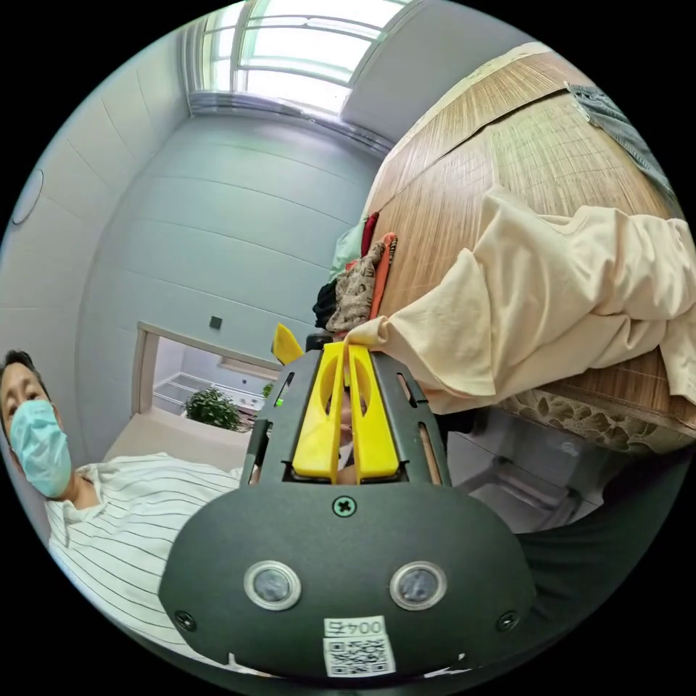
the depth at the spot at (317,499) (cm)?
Close to 4.6 cm.
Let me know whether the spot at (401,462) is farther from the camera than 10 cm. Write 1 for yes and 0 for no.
0
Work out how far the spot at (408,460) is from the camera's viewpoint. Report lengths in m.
About 0.060 m from the camera.
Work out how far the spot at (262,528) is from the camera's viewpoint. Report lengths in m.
It's about 0.038 m away.
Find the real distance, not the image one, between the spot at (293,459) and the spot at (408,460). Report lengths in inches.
Approximately 1.5 in.
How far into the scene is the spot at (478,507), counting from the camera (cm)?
Estimated at 4.1 cm.
